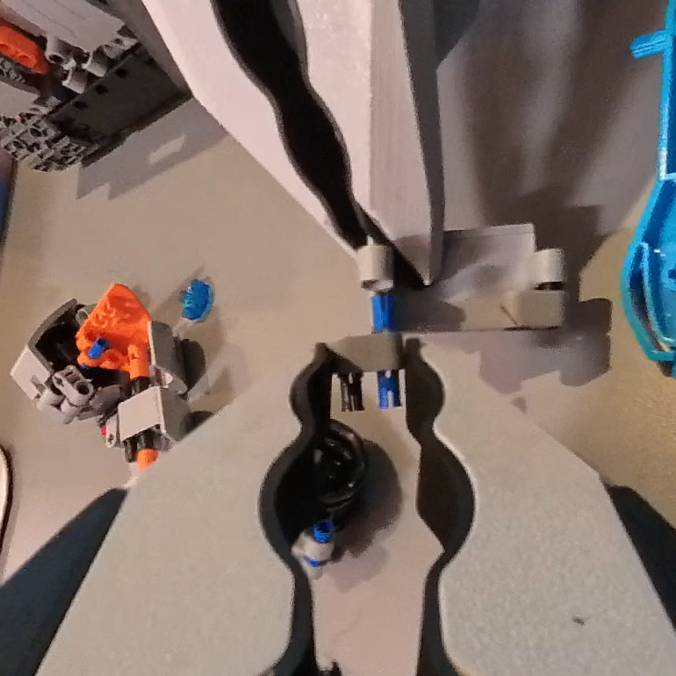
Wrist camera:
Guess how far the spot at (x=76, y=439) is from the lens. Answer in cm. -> I'd say 32.8 centimeters.
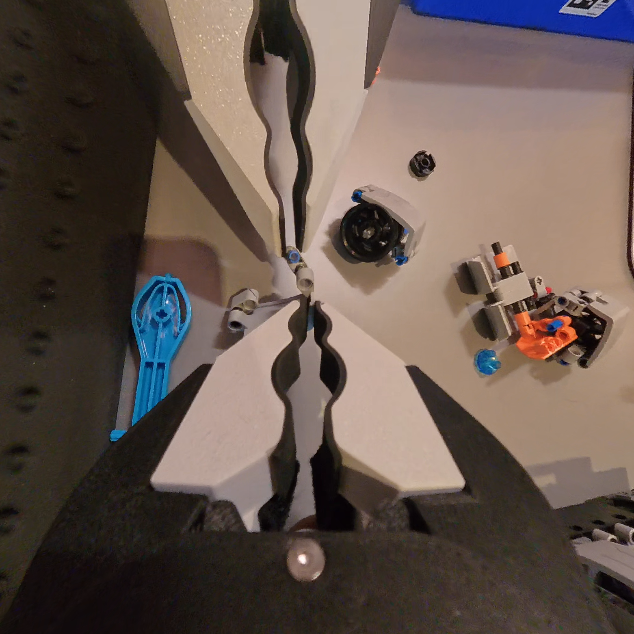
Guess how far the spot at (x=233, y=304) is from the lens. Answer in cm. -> I'd say 15.8 centimeters.
